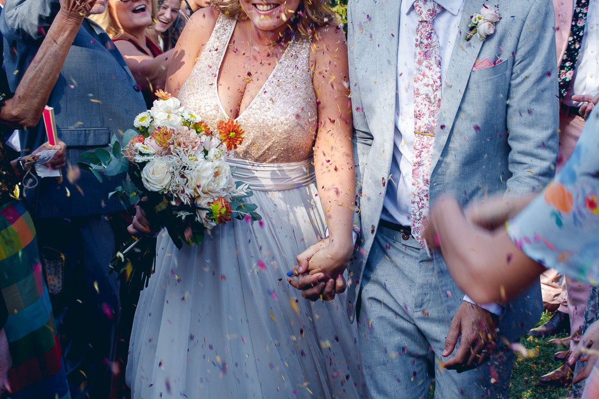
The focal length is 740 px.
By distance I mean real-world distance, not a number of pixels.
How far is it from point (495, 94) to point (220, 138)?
104 cm

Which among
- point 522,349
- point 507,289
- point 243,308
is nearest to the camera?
point 507,289

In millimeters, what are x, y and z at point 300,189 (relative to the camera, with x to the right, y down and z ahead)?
(4, -45, 3014)

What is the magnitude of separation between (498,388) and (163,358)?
3.98 feet

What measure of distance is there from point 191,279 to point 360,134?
850 millimetres

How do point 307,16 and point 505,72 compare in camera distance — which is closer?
point 505,72

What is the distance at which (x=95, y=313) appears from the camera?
12.4ft

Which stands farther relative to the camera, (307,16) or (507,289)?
(307,16)

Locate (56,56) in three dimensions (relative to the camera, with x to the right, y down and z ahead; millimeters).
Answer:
(-982, -582, 2964)

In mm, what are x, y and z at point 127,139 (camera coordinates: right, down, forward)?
(-656, -233, 2827)

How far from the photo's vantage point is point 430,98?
2.56 meters

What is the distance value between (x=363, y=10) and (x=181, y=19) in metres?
3.27

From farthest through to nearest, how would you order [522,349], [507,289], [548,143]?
1. [548,143]
2. [522,349]
3. [507,289]

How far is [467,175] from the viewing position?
251cm

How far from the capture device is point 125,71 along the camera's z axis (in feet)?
12.1

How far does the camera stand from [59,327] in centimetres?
365

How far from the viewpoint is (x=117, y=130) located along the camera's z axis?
11.7 ft

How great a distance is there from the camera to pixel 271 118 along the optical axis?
114 inches

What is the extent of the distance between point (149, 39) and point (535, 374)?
2.99m

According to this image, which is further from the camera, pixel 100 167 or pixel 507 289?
pixel 100 167

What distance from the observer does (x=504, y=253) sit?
4.48 feet

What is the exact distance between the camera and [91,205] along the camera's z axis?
3.54 metres

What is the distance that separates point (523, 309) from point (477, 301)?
4.58 feet
